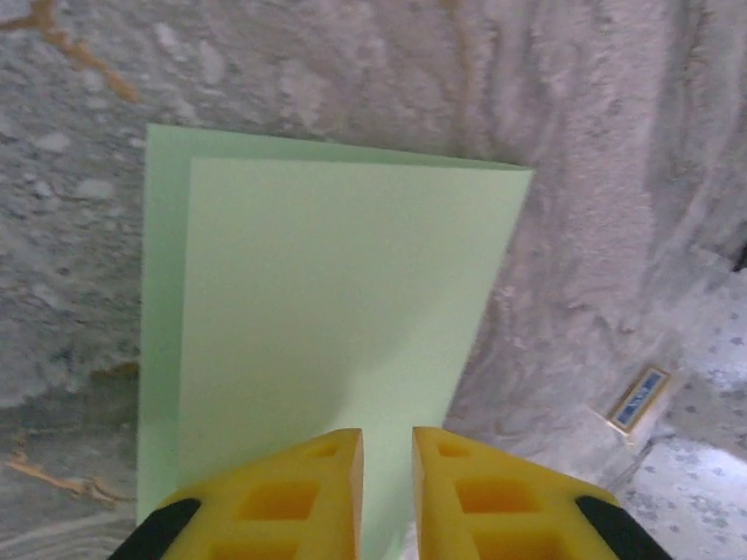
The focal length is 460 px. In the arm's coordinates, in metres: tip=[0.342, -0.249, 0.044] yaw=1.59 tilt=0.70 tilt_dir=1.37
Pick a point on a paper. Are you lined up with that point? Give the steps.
Paper: at (328, 352)
Spot straight below the gripper: (318, 382)
Offset right in the image ≈ 0.003 m
Offset up in the image ≈ 0.007 m
Image right, in the arm's axes = (cos(yaw), sin(yaw)) = (cos(1.59), sin(1.59)) = (-0.019, 1.000)
Image up, in the arm's axes = (-sin(yaw), cos(yaw)) = (-1.000, -0.019)
Move = offset right × image right + offset up × image up = 0.003 × (-0.019, 1.000) + 0.007 × (-1.000, -0.019) = (-0.007, 0.003) m
New position = tip + move = (0.342, -0.249) + (-0.007, 0.003) = (0.335, -0.246) m
Distance to move = √((-0.007)² + 0.003²) = 0.008 m
Lined up (within 0.02 m)? 0.008 < 0.02, so yes
